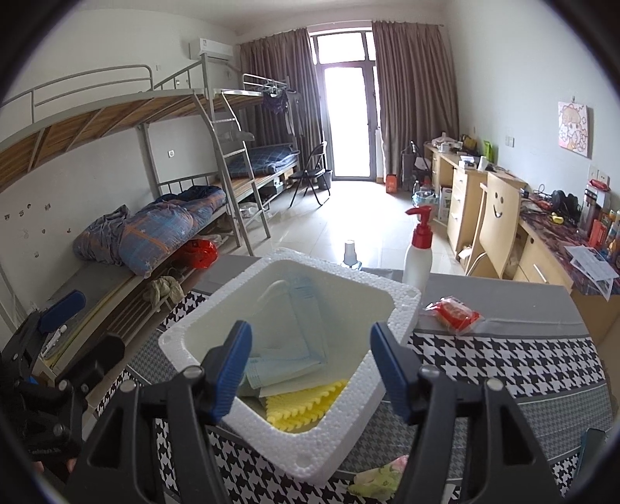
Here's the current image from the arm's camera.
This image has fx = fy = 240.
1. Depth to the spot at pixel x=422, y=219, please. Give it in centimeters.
26.6
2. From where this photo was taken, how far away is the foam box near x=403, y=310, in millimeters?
179
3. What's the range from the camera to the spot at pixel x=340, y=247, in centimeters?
204.0
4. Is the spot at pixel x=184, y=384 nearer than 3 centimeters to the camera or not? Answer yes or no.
no
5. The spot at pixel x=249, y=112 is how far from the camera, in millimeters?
3311
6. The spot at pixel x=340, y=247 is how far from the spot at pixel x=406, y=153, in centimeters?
176.1
